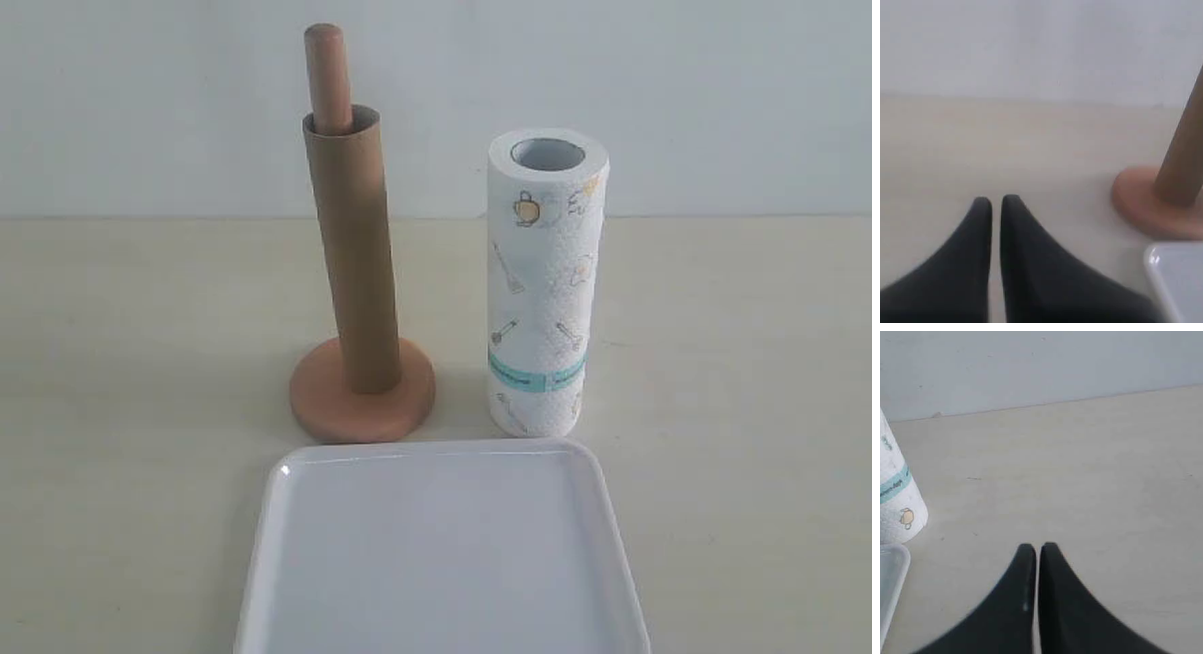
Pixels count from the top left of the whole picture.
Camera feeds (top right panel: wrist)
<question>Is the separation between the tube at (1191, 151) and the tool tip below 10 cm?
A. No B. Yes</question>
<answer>A. No</answer>
